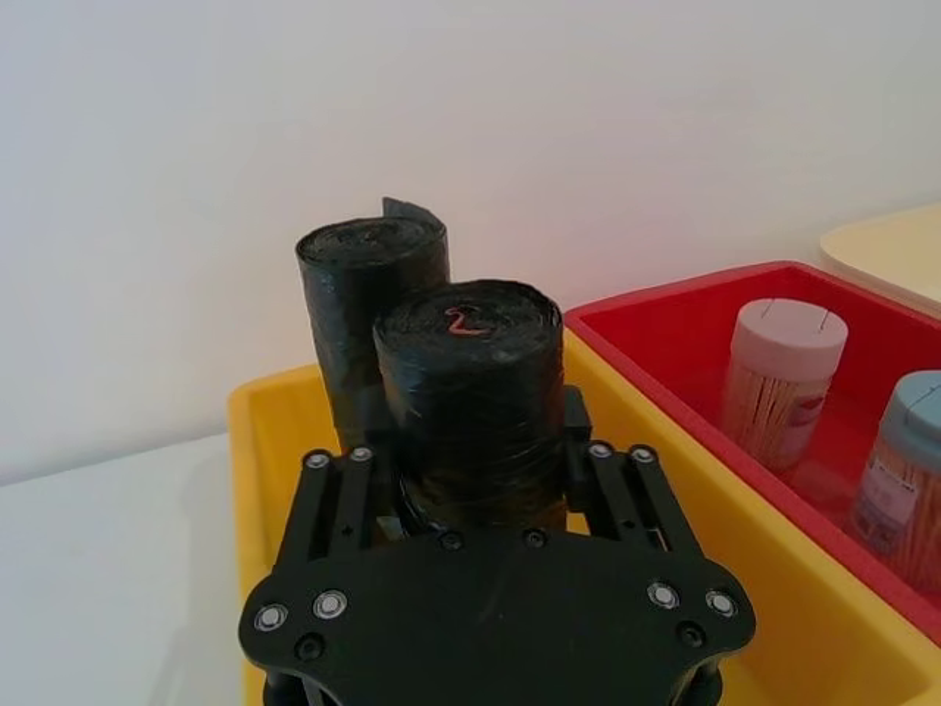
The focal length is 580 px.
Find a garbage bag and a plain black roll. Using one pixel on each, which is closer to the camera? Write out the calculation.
Garbage bag: pixel (471, 375), depth ≈ 13.8 cm
Plain black roll: pixel (366, 289), depth ≈ 18.3 cm
Compare the depths: 13.8 < 18.3
Closer to the camera: garbage bag
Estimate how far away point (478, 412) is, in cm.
14.2
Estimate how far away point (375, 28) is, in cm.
29.3
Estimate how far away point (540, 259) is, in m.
0.389
